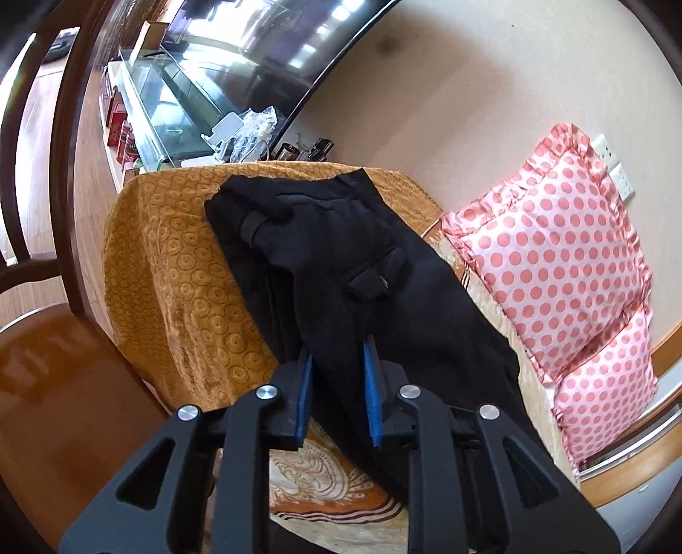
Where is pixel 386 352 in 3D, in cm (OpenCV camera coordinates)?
(2.6, 4.1, 14.1)

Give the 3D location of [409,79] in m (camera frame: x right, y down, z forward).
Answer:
(0.179, -0.515, 0.515)

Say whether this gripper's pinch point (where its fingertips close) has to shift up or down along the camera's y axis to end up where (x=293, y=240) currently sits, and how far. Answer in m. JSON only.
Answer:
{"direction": "up", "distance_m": 0.055}

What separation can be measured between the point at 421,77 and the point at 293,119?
0.35 meters

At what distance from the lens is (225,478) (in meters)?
0.04

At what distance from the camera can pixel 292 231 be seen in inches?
5.39

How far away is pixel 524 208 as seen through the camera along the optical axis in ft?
1.38

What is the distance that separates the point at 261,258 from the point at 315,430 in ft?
0.31

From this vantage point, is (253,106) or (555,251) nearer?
(555,251)

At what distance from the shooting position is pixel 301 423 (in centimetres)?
6.9

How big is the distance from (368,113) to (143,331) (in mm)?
692

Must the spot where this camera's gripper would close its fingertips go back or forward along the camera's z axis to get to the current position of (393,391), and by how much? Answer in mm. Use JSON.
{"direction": "back", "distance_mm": 50}

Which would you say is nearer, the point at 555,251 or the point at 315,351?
the point at 315,351

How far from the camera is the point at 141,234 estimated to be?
0.468ft

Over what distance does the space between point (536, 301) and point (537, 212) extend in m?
0.18

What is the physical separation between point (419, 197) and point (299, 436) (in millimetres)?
505

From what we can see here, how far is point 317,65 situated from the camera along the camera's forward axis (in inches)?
18.02

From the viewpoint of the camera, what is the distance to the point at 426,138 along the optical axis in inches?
21.95

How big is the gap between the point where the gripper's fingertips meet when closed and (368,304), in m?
0.03

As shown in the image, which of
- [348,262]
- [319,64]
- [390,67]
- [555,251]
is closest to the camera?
[348,262]

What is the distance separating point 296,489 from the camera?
0.10 meters

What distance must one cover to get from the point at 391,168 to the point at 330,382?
0.64m

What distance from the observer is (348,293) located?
0.460ft

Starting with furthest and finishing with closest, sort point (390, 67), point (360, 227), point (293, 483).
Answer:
point (390, 67) > point (360, 227) > point (293, 483)

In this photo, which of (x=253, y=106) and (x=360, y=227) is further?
(x=253, y=106)

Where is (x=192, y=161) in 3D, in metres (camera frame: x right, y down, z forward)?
(-0.367, -0.292, 0.529)

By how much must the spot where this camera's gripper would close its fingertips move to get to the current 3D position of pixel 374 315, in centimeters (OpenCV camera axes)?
(2.0, -1.4, 1.7)
